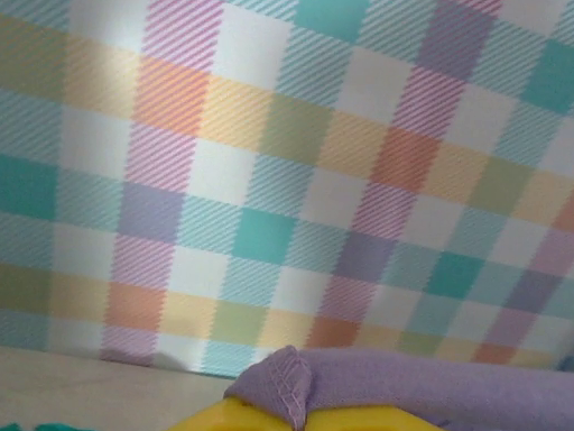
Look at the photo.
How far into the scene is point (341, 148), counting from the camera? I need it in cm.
64.8 cm
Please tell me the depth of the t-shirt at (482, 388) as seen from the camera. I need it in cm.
7.9 cm
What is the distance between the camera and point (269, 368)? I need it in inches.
3.2 in
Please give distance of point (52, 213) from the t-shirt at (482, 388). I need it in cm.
67.8 cm
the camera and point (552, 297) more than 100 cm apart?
no
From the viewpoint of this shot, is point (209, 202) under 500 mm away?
no
